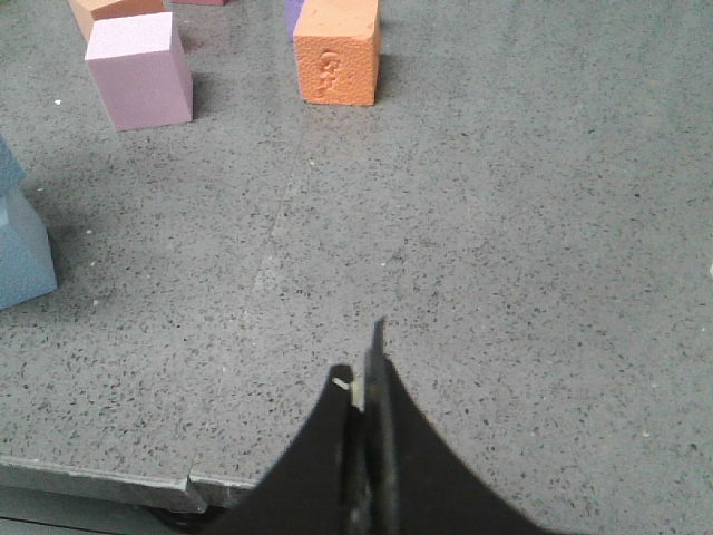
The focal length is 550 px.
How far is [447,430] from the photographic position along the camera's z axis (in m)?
0.268

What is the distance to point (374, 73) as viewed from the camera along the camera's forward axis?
442mm

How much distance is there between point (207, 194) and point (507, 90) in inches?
10.11

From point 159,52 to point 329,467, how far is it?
389mm

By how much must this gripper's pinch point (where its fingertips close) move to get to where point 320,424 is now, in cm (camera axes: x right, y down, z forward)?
(-0.8, -0.5, -2.9)

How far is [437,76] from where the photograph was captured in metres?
0.474

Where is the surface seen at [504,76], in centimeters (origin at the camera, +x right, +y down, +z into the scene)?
(12.9, -15.2, 47.0)

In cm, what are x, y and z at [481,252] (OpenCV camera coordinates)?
(8.0, -0.1, 34.1)

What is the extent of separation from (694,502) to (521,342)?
10.1 cm

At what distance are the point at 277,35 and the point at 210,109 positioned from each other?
12.9cm

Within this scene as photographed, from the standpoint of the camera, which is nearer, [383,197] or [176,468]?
[176,468]

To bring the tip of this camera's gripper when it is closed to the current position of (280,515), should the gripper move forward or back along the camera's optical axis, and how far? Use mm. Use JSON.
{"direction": "back", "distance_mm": 51}

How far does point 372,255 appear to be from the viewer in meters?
0.343

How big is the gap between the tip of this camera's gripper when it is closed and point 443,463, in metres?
0.042

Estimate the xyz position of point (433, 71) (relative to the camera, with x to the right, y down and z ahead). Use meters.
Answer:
(0.070, -0.158, 0.478)

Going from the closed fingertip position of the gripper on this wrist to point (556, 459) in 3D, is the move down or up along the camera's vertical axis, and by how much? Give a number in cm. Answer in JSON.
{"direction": "down", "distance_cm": 6.3}

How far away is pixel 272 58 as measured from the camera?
0.504 meters

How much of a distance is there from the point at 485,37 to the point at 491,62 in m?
0.045

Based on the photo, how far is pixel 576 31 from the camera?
514 millimetres

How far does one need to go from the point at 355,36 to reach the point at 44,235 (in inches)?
10.01

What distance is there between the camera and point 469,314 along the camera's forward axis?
31.1 centimetres

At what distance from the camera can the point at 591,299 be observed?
0.315 m

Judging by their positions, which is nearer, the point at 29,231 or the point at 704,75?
the point at 29,231

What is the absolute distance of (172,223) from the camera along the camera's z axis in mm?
368

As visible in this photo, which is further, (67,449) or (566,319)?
(566,319)

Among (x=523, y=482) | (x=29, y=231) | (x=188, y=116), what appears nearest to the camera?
(x=523, y=482)

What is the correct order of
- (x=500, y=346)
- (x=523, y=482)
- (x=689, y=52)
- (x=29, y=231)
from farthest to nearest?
(x=689, y=52), (x=29, y=231), (x=500, y=346), (x=523, y=482)
